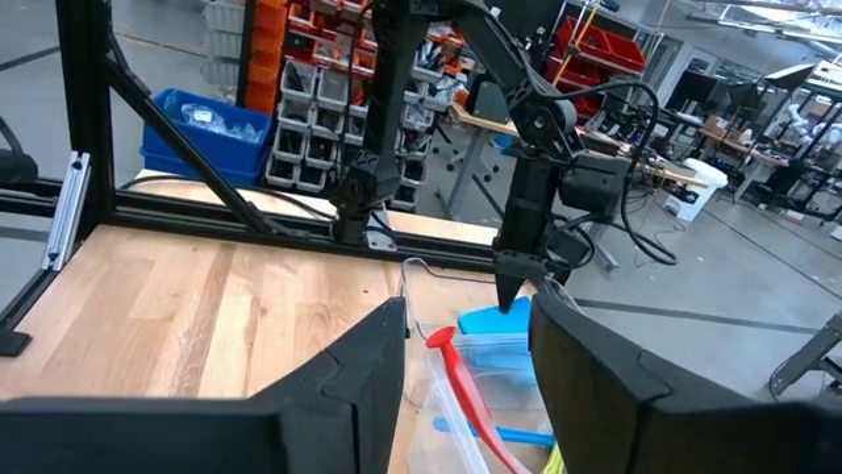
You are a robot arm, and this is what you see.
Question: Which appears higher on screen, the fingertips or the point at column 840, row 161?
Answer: The point at column 840, row 161

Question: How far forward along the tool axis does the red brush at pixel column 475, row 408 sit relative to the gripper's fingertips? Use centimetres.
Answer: Around 19.7 cm

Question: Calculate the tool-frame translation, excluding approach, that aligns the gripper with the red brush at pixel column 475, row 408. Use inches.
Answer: Right: 1.4 in, then down: 8.3 in

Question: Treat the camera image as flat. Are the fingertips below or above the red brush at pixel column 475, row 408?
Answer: Above

